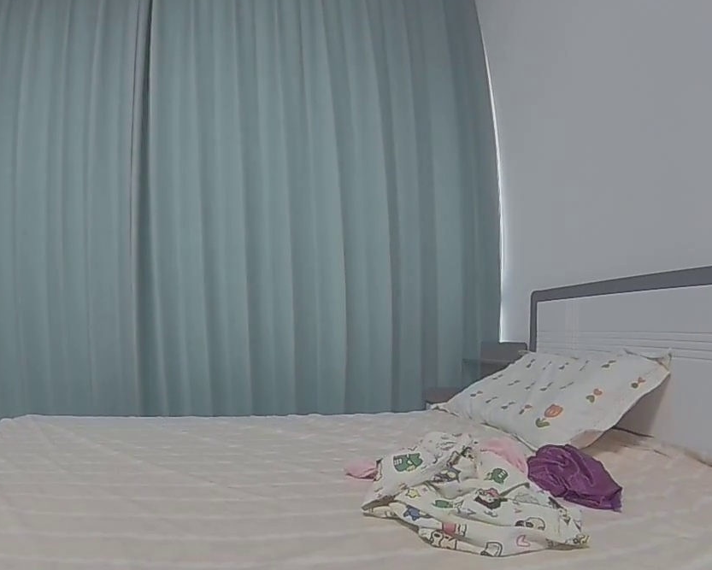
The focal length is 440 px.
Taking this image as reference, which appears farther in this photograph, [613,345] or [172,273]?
[172,273]

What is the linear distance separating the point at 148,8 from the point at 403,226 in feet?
5.374

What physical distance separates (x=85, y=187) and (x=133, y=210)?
0.267 metres

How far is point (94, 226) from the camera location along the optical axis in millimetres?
1786

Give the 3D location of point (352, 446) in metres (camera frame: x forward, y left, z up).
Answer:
(1.065, 0.000, -0.399)

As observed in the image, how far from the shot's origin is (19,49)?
180.7 cm

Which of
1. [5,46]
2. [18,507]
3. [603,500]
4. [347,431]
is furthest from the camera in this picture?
[5,46]

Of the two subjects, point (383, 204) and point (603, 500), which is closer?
point (603, 500)

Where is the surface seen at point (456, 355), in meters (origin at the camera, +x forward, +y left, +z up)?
(2.051, -0.466, -0.313)

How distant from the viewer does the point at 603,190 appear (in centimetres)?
139.8

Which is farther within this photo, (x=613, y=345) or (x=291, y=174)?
(x=291, y=174)

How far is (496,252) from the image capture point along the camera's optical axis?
81.60 inches

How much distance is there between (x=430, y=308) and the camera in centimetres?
203.6

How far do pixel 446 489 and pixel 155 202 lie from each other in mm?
1724

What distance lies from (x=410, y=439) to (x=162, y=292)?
1.251 metres

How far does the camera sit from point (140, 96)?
1.894 meters

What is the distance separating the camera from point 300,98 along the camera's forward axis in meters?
2.017

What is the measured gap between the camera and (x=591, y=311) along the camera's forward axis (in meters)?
1.386

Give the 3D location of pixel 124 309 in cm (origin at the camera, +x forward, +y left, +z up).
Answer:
(176.6, 99.5, -7.3)

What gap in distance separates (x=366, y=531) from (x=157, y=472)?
0.488 meters

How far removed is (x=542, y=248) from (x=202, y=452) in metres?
1.442

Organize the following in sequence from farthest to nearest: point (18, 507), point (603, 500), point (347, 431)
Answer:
point (347, 431) > point (603, 500) > point (18, 507)

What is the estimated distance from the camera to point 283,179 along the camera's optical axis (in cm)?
195.9
